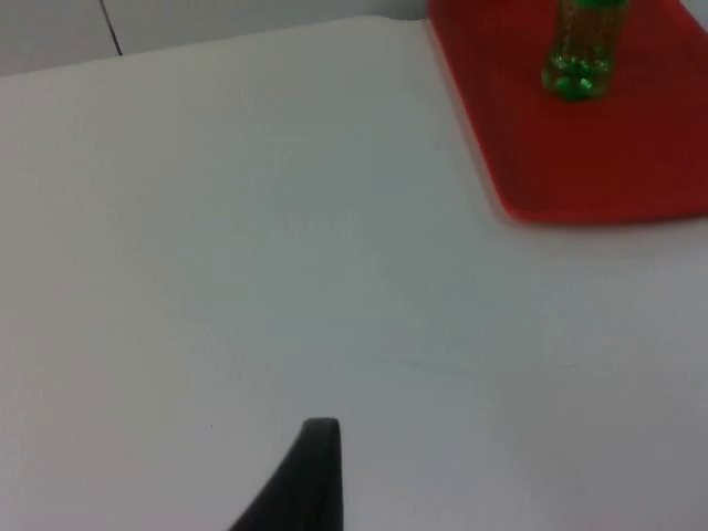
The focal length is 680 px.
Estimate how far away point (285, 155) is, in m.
0.593
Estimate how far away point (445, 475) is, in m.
0.403
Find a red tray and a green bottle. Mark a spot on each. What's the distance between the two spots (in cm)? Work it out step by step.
Red tray: at (621, 157), depth ≈ 57.1 cm
Green bottle: at (579, 66), depth ≈ 59.8 cm
Difference across the image ≈ 8.8 cm
Depth difference = 59.8 - 57.1 = 2.7 cm
Distance = √(difference across the image² + depth difference²) = √(8.8² + 2.7²) = 9.2 cm
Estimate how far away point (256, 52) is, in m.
0.697
